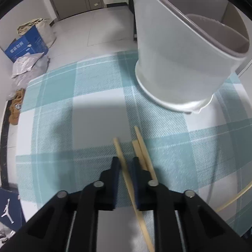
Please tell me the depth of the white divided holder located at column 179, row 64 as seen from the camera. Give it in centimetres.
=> Approximately 7.4 cm
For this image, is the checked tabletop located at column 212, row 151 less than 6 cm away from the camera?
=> No
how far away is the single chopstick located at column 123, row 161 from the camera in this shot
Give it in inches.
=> Approximately 4.9 in
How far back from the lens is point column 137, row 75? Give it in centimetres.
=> Approximately 14.2 cm
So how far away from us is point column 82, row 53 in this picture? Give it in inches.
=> Approximately 30.7 in
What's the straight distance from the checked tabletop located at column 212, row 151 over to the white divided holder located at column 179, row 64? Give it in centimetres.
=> Approximately 11.5 cm
